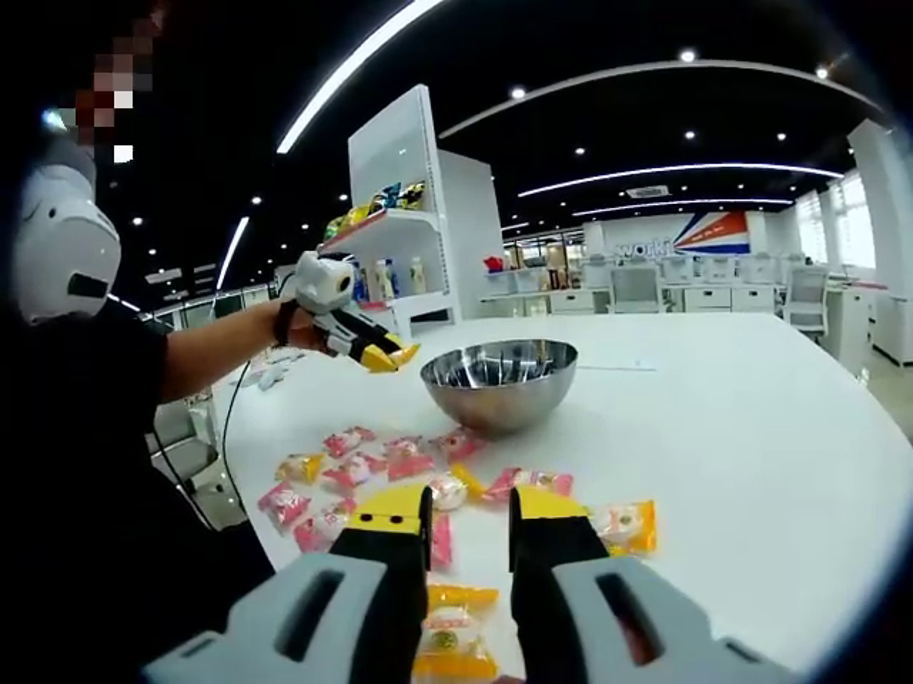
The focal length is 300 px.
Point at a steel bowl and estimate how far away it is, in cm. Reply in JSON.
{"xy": [495, 388], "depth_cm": 28.8}
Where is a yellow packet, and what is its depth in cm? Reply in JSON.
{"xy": [625, 526], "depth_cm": 16.5}
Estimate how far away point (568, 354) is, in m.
0.38
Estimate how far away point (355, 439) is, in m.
0.38
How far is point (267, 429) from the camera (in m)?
0.46
